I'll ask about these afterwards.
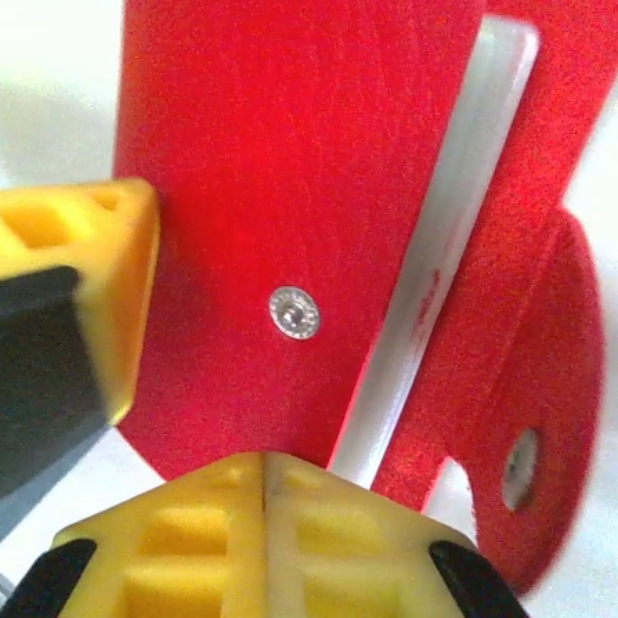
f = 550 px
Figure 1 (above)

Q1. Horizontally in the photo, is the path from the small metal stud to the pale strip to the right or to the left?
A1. right

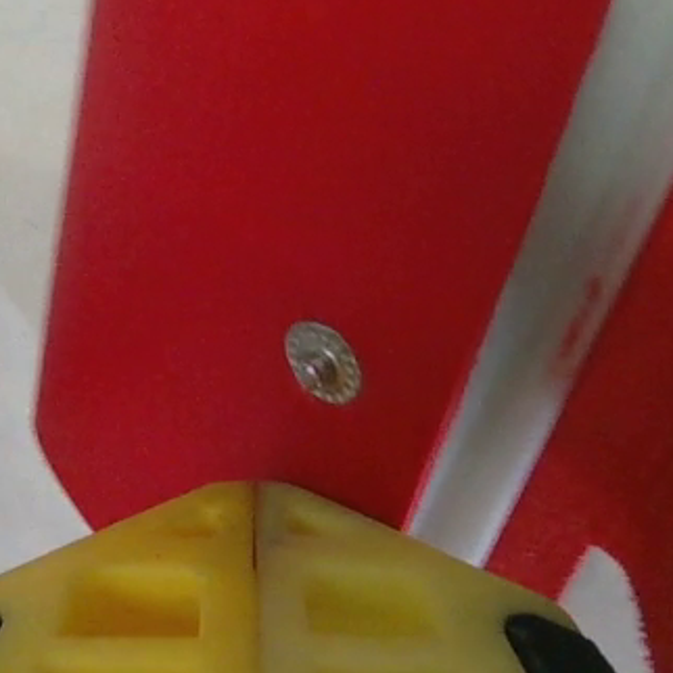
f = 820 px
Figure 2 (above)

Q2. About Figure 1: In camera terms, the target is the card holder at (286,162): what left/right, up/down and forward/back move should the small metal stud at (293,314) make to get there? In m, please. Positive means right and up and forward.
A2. [-0.002, +0.027, -0.009]

